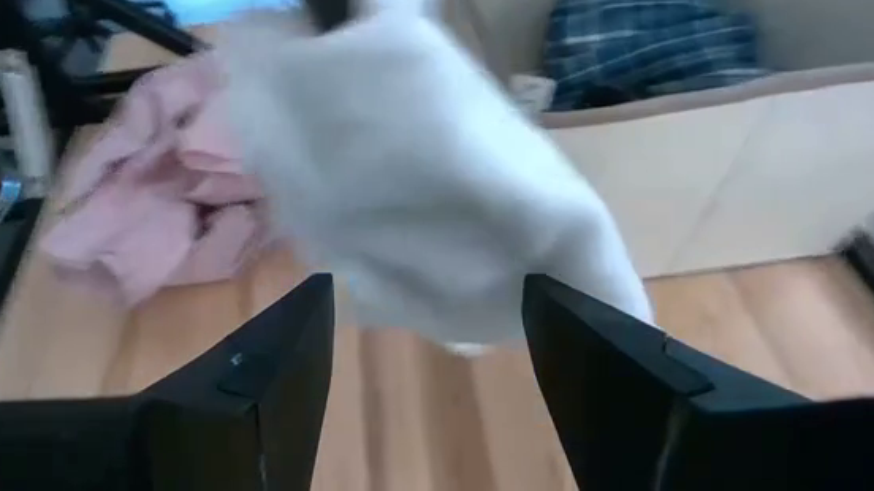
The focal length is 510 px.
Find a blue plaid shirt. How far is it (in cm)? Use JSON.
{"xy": [651, 38], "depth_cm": 43.3}
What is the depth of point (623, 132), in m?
0.277
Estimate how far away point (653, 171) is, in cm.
30.8
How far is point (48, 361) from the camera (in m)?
0.428
